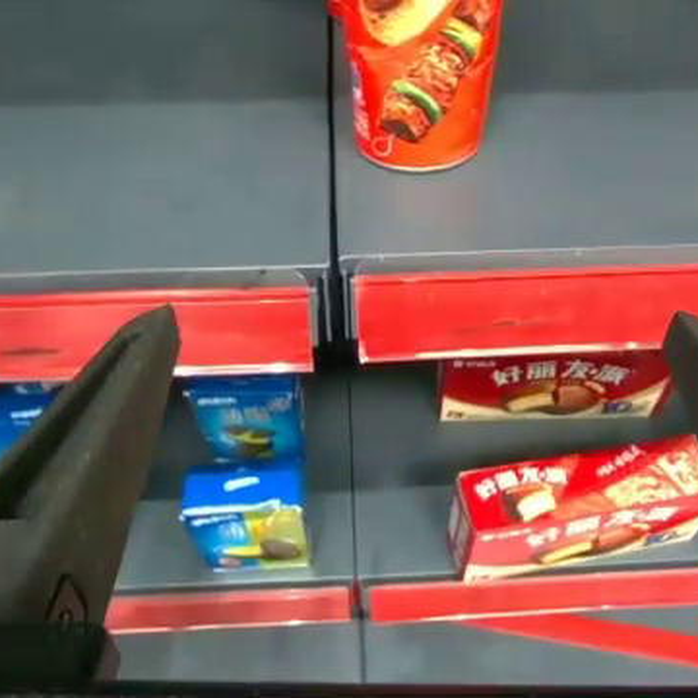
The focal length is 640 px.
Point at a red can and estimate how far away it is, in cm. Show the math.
Location: (415, 78)
Edge pixels: (353, 86), (491, 86)
Apparent size = 491 - 353 = 138 px
Physical size: about 7.3 cm
Distance from the camera = focal length * physical size / apparent size = 640 * 7.3 / 138 = 33.9 cm
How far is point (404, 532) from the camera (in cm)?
58.8
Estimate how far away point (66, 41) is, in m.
0.409
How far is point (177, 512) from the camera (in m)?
0.582
